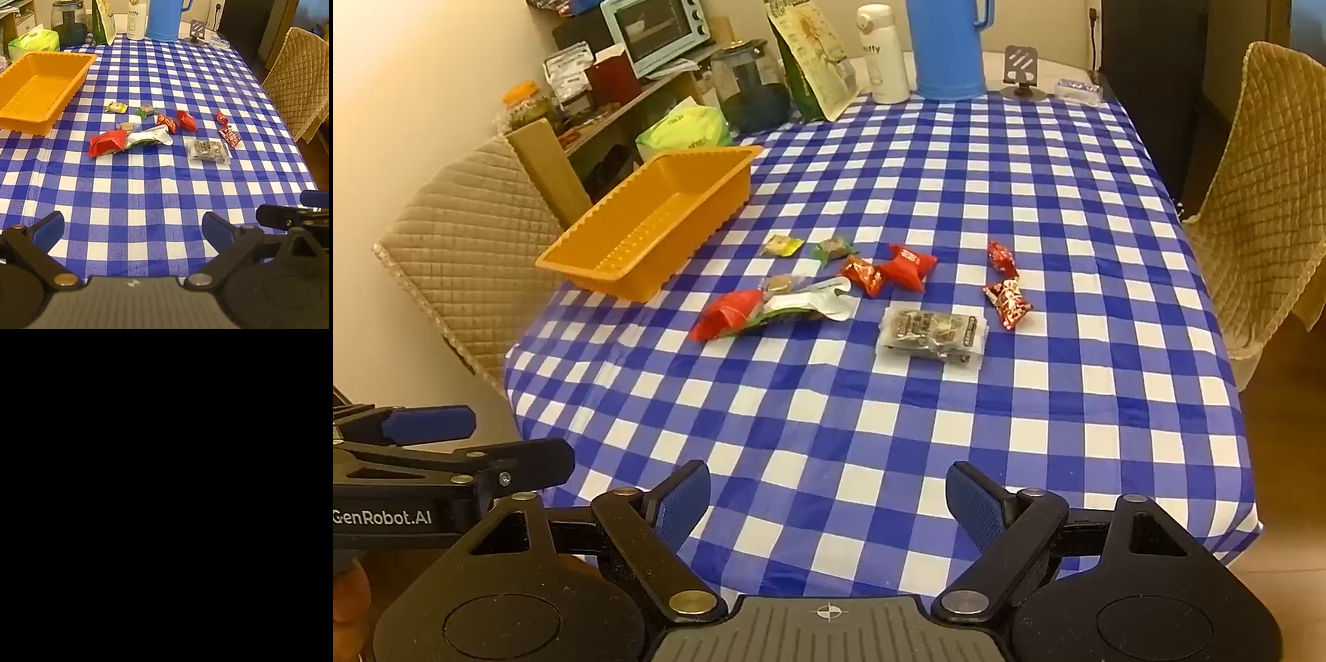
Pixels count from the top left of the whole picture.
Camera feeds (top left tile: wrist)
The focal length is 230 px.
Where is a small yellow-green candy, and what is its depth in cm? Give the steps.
Position in the image: (116, 106)
Endpoints: (104, 106), (127, 108)
Size in the image = sqrt((127 - 104)^2 + (108 - 106)^2) = 23 px
Physical size ≈ 4.8 cm
Depth = focal length * physical size / size in the image = 230 * 4.8 / 23 = 48.0 cm
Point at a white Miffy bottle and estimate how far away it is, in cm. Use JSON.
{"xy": [136, 15], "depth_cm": 68.4}
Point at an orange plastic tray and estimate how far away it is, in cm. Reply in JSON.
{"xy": [32, 99], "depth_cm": 49.6}
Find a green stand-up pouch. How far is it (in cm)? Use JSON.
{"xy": [102, 10], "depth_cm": 64.3}
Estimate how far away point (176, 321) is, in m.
0.04
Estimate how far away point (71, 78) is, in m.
0.56
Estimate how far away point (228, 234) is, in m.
0.10
